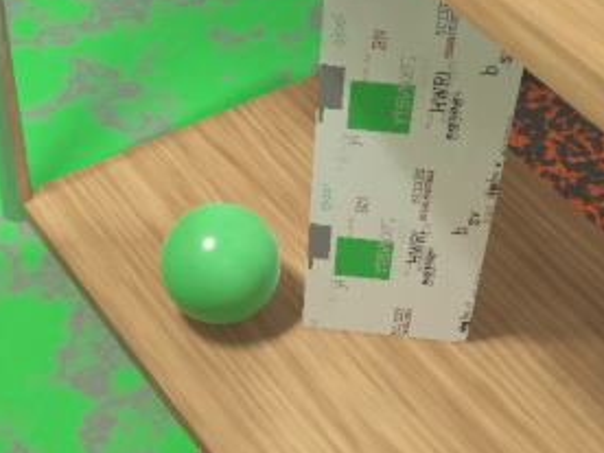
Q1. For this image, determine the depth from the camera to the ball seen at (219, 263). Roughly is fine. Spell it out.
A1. Fifty-four centimetres.

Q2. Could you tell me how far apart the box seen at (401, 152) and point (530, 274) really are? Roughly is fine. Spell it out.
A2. Thirteen centimetres.

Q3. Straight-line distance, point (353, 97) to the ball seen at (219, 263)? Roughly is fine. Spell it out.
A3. Ten centimetres.

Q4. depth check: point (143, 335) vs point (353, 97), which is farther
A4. Point (143, 335).

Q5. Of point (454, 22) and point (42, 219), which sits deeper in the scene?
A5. Point (42, 219).

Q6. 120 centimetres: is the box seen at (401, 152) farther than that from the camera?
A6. Nope.

